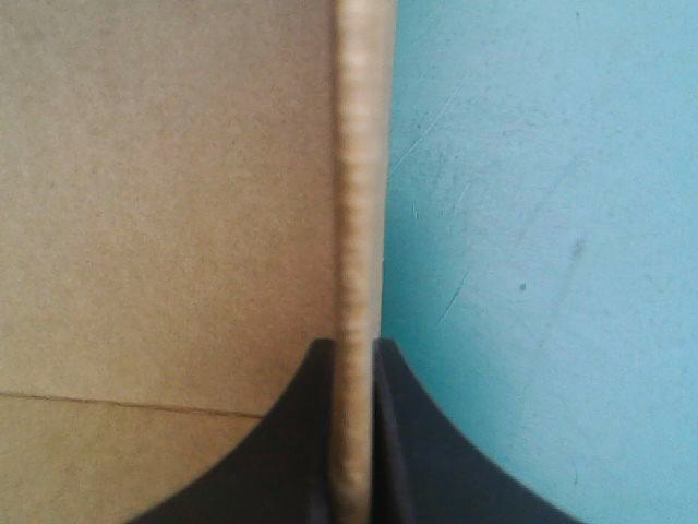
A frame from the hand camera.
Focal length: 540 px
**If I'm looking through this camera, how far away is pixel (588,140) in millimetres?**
The camera sees pixel (588,140) at a depth of 320 millimetres.

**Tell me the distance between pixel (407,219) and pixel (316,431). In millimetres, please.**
The distance of pixel (407,219) from pixel (316,431) is about 257 millimetres.

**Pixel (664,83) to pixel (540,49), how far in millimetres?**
The 3D distance between pixel (664,83) and pixel (540,49) comes to 73 millimetres.

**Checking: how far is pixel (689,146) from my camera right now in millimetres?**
The z-distance from the camera to pixel (689,146) is 309 millimetres.

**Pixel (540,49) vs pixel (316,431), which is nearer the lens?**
Comparing pixel (540,49) with pixel (316,431), the nearer to the camera is pixel (316,431).

